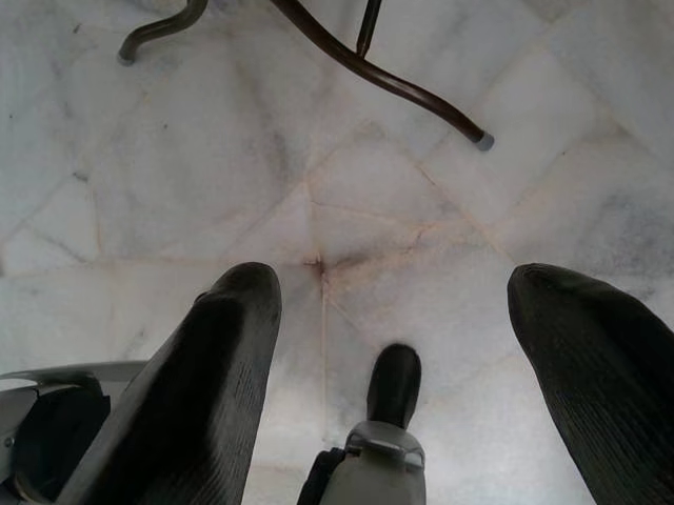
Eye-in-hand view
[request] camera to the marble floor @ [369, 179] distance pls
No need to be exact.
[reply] About 66cm.
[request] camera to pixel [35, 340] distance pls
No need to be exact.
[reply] About 73cm.
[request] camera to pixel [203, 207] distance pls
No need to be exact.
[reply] About 70cm.
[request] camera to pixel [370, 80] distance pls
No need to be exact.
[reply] About 55cm.
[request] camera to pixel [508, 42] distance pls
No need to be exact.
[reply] About 66cm.
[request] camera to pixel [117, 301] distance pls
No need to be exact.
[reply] About 71cm.
